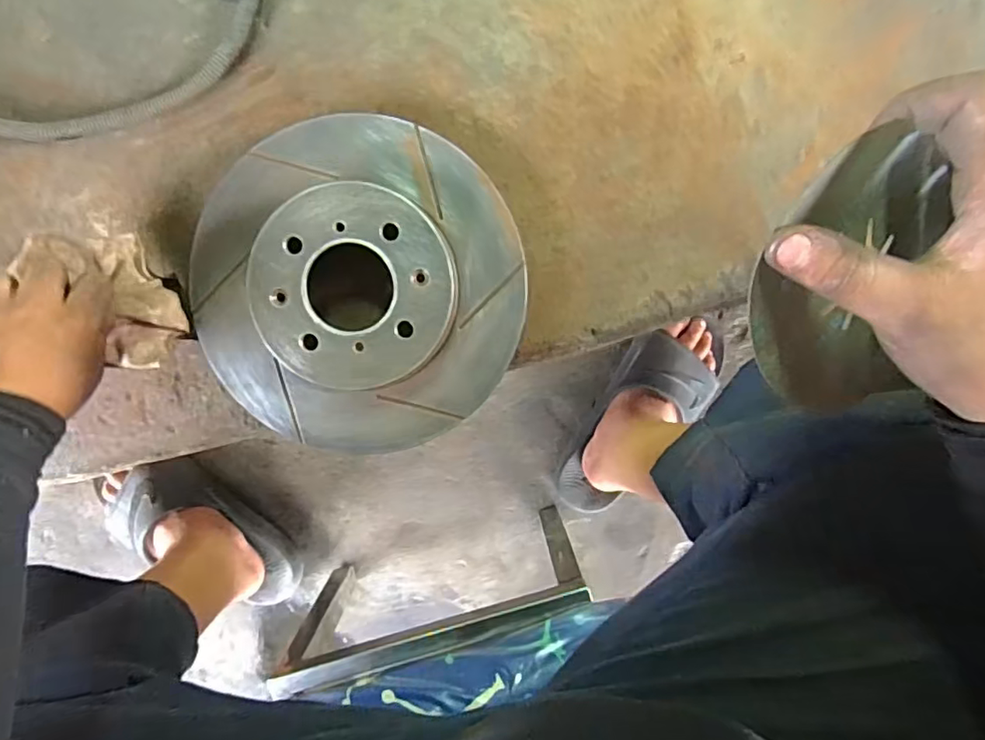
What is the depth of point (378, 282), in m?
0.413
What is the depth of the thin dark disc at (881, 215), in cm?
22.7
